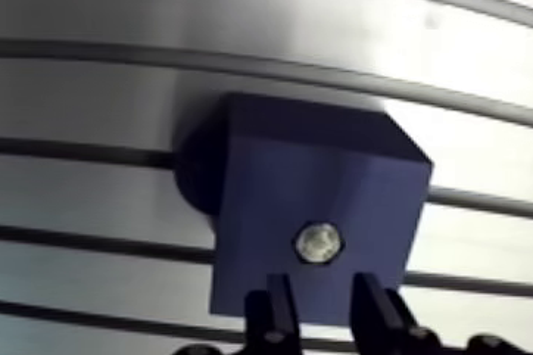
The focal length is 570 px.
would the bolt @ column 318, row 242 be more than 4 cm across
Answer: no
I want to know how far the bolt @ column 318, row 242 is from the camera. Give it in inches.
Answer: 8.2 in
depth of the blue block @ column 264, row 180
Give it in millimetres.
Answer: 197 mm
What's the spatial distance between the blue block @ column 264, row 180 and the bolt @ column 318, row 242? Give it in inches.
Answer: 1.3 in
